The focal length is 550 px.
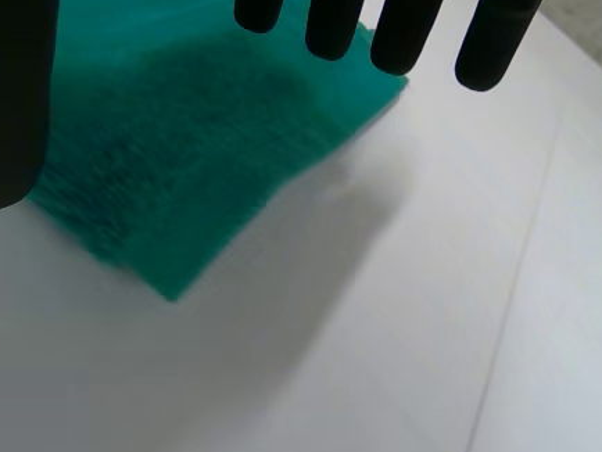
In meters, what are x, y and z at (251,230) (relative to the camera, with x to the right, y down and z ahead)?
(-0.015, 0.001, 0.164)

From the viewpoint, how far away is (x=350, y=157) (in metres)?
0.215

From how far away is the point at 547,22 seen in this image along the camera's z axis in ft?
1.838

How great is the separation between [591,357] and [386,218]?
4.10 inches

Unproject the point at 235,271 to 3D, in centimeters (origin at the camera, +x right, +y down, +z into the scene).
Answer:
(-1.9, 1.2, 15.4)

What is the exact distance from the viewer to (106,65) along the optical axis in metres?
0.169

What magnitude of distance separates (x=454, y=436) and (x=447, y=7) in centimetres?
31.8

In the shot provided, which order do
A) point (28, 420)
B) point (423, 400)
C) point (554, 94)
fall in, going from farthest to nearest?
point (554, 94) → point (423, 400) → point (28, 420)

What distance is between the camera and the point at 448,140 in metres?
0.268

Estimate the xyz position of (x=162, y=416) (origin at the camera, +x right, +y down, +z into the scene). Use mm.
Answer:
(-30, 42, 122)

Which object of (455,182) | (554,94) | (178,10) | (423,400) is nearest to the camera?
(423,400)

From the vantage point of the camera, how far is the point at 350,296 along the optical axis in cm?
17.5

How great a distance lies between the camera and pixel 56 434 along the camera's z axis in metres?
0.108

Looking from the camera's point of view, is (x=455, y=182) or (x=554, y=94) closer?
(x=455, y=182)

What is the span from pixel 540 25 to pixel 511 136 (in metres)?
0.287

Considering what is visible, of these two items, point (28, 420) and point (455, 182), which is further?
point (455, 182)

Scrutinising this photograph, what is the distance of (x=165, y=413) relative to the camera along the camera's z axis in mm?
122

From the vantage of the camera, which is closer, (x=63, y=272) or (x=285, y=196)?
(x=63, y=272)

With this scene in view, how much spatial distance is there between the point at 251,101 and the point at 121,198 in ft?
0.241

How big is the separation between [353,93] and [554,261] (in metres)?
0.119

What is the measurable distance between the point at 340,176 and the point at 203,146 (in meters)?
0.057

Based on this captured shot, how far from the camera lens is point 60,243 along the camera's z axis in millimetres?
128

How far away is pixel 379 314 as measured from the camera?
17.7cm
